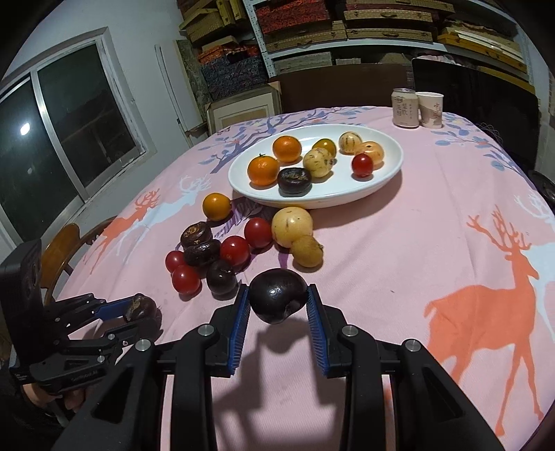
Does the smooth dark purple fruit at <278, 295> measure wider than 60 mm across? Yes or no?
No

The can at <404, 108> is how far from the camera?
35.0 cm

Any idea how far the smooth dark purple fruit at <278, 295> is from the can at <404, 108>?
48.6 cm

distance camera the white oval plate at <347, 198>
20.4 cm

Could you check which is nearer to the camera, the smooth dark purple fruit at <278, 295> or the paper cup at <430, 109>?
The smooth dark purple fruit

